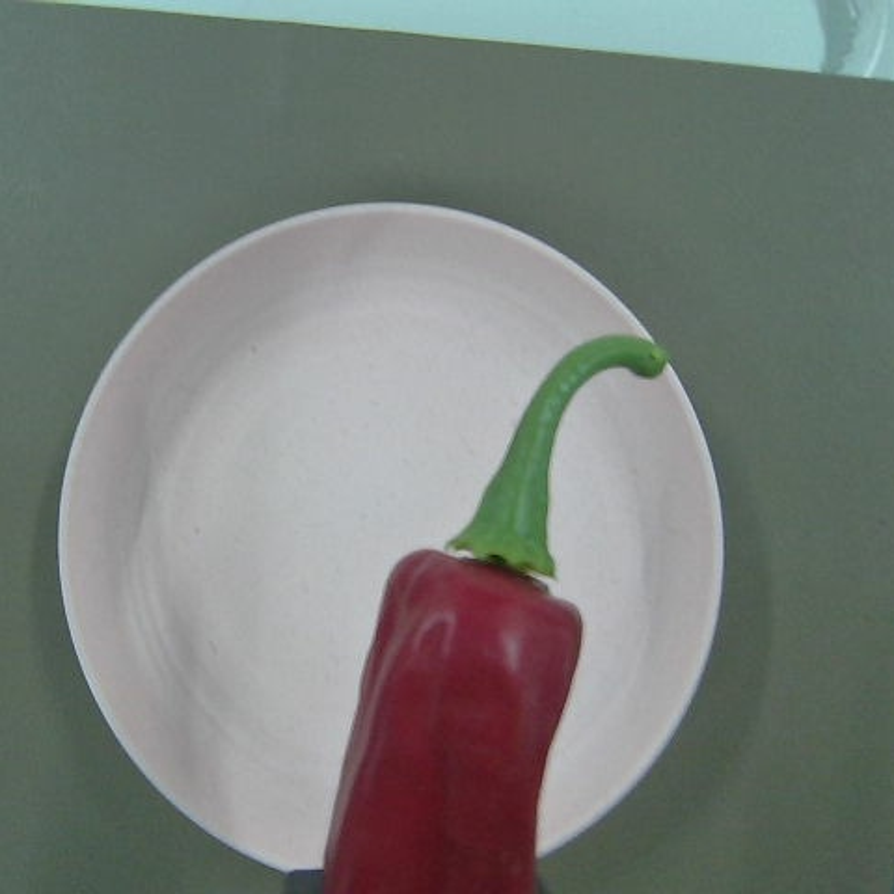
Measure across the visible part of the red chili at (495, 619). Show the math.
True span ~ 2.9 cm
Edge pixels: (386, 592), (580, 640)
Span in pixels = sqrt((580 - 386)**2 + (640 - 592)**2) = 200 px
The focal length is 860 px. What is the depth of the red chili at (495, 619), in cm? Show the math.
Depth = focal length * true span / span in pixels = 860 * 2.9 / 200 = 12.5 cm
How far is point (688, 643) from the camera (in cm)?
25.1
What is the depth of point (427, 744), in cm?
12.0
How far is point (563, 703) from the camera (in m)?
0.125
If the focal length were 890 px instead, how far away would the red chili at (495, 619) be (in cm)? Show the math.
Depth = focal length * true span / span in pixels = 890 * 2.9 / 200 = 12.9 cm
